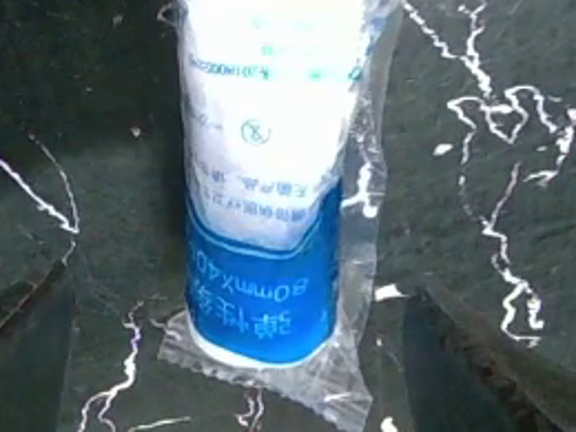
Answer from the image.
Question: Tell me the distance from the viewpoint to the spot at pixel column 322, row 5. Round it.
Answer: Around 13 centimetres.

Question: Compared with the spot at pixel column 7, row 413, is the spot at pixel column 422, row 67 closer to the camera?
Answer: nope

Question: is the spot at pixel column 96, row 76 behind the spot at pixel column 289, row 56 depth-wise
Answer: yep

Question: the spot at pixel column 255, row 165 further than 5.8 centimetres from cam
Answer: yep

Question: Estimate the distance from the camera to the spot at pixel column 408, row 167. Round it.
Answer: Somewhere near 19 centimetres.

